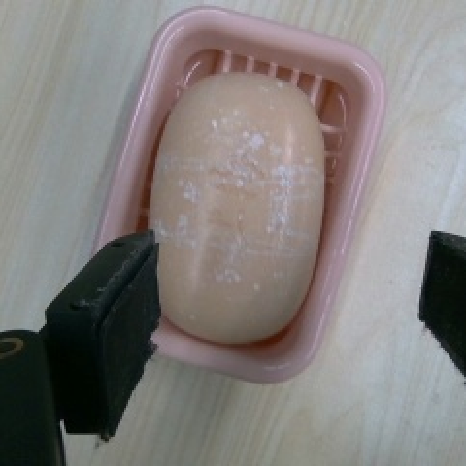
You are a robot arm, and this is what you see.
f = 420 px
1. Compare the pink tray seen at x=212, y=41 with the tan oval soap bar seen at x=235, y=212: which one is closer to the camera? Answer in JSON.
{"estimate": "tan oval soap bar"}
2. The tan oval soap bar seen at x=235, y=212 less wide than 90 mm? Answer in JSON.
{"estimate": true}
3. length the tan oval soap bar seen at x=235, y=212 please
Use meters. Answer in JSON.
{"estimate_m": 0.089}
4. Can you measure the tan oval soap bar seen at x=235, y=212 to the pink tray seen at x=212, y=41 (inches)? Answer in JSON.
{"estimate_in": 2.6}
